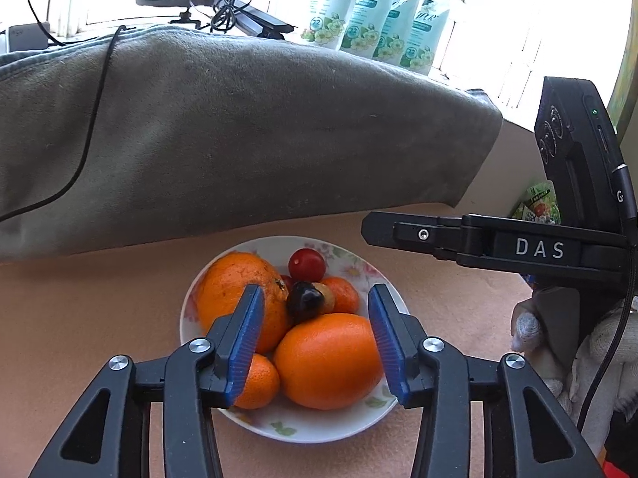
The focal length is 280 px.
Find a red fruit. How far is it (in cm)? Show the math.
Location: (307, 266)
Opposite edges: (288, 265), (325, 265)
Span in the image = 325 − 288 = 37 px
Actual span ≈ 3.1 cm
Depth = focal length × actual span / span in the image = 280 × 3.1 / 37 = 23.5 cm
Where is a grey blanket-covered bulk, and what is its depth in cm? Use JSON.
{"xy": [215, 133], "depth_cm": 19.1}
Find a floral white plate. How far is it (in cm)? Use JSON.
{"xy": [282, 420], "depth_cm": 14.3}
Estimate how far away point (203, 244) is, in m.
0.25
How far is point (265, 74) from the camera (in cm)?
18.9
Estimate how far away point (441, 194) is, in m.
0.42
